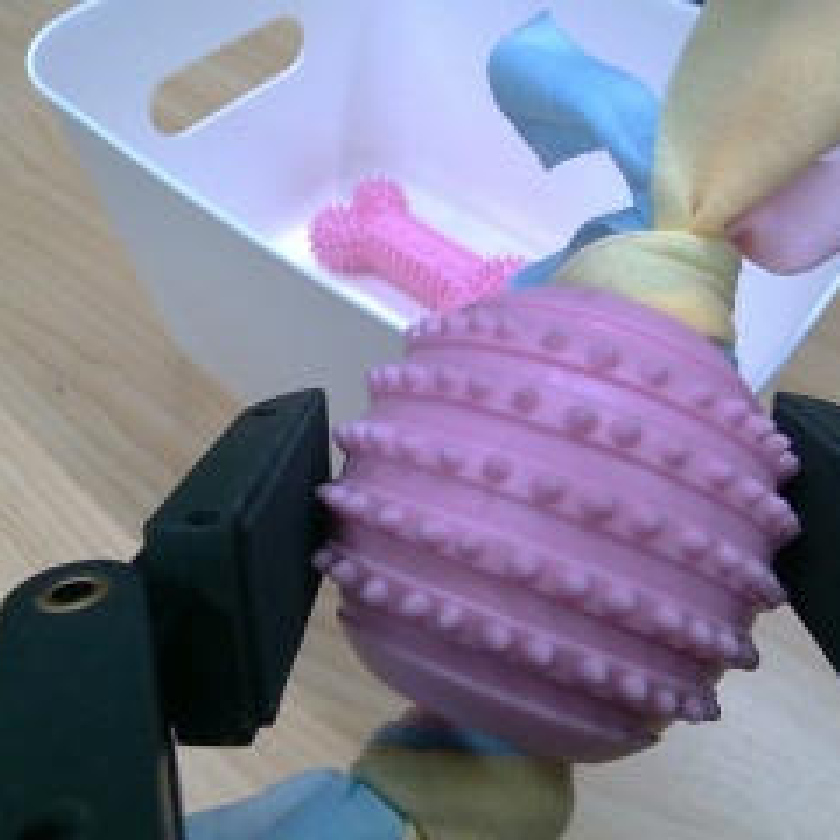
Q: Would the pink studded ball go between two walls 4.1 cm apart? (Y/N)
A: N
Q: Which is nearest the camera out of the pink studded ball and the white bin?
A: the pink studded ball
